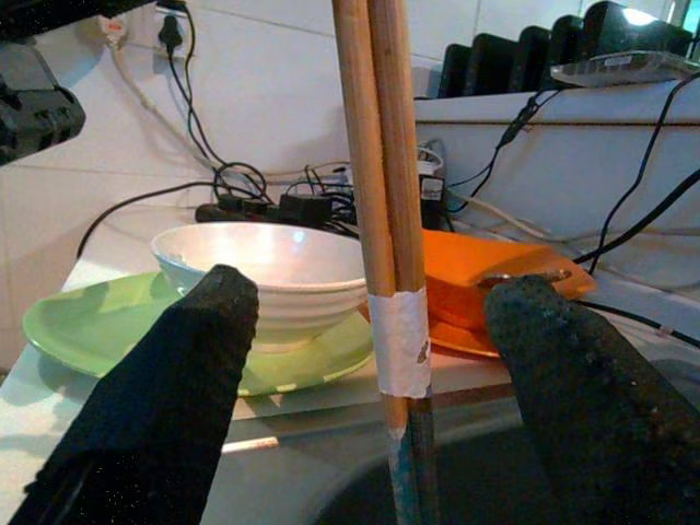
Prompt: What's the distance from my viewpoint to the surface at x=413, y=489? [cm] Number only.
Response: 11.3

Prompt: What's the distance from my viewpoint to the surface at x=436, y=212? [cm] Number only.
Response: 70.6

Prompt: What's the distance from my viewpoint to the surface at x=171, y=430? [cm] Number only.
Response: 6.2

